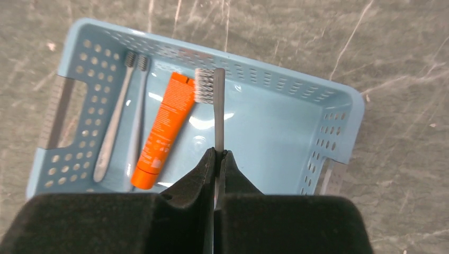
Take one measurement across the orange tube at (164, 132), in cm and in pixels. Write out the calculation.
True span ≈ 3.1 cm
Opposite edges: (152, 128), (175, 137)
Span in the image = √((175 − 152)² + (137 − 128)²) = 25 px
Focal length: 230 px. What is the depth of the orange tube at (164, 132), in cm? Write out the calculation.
Depth = focal length × true span ÷ span in the image = 230 × 3.1 ÷ 25 = 28.5 cm
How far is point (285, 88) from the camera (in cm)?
25.4
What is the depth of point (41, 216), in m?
0.032
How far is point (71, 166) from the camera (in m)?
0.275
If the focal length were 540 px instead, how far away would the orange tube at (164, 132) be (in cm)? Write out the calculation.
Depth = focal length × true span ÷ span in the image = 540 × 3.1 ÷ 25 = 67.0 cm
